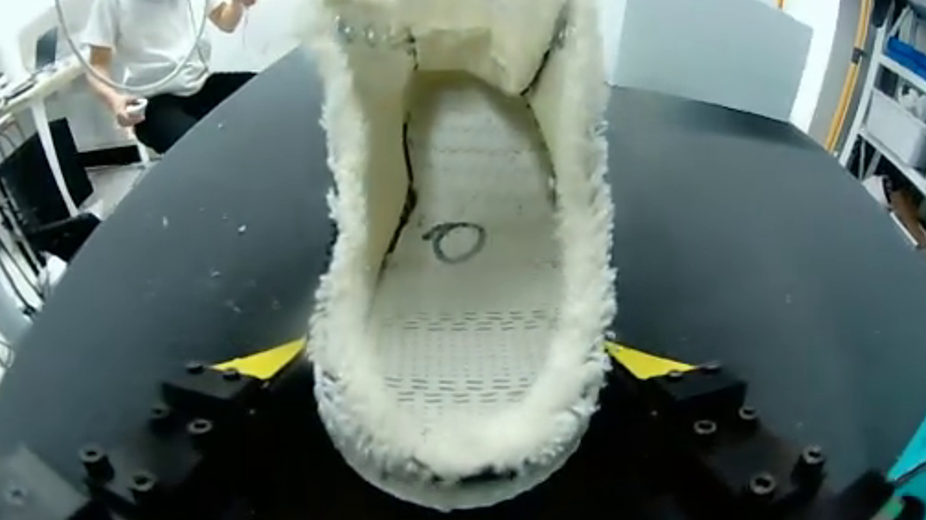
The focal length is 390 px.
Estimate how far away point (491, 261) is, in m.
0.138
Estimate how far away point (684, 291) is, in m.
0.142
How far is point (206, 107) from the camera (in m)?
1.102
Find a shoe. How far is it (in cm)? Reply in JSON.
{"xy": [460, 322], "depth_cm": 11.5}
